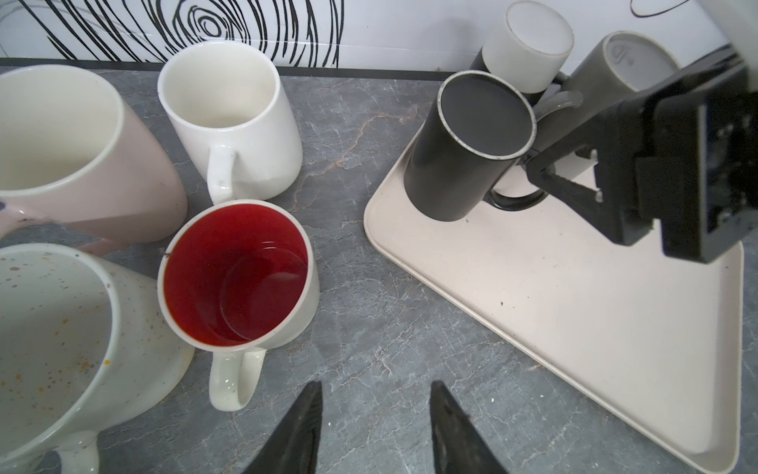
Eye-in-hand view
To get the black mug near (477, 134) sliding toward the red-lined mug near (238, 277), which side of it do I hit, left or right, camera view? Format: JSON
Answer:
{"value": "right"}
Numbering them 1 and 2 from the right in this photo, which gets number 1, the black mug near (477, 134) or the red-lined mug near (238, 277)? Format: JSON
Answer:
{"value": "the black mug"}
If the camera panned left, would the beige tray near (627, 318)'s distance from the centre of the view grow? Format: JSON
Answer:
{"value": "yes"}
